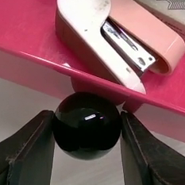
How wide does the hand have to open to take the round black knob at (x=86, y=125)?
2.8cm

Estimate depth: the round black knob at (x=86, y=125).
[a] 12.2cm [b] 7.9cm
[a]

